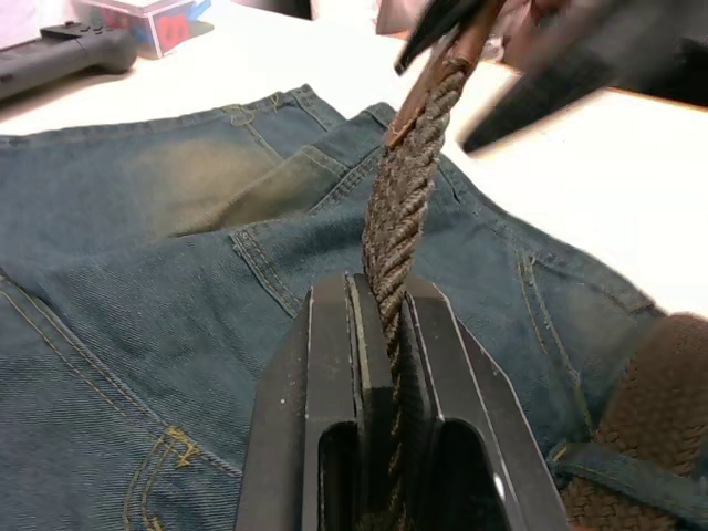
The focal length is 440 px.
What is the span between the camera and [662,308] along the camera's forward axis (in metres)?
0.241

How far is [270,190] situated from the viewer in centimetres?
30.4

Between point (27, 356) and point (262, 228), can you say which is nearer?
point (27, 356)

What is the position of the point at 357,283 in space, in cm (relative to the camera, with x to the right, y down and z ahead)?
(0.1, 0.3, 8.2)

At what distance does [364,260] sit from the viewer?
89 millimetres

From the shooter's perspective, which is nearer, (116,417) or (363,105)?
(116,417)

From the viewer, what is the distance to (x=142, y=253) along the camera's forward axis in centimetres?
24.2

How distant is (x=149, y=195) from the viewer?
30.3cm

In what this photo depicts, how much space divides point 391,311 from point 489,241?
22.8cm

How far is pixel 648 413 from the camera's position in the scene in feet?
0.559

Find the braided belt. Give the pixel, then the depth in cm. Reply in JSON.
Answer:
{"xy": [401, 210], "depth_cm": 7.9}

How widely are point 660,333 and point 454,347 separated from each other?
18.1 centimetres

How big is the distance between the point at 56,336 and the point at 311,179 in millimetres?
184

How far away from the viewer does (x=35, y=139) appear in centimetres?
34.0

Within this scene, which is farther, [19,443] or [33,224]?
[33,224]

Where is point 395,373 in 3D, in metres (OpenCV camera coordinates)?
(0.007, 0.017, 0.069)

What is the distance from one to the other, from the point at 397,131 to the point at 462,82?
16mm

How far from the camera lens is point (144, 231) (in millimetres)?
271
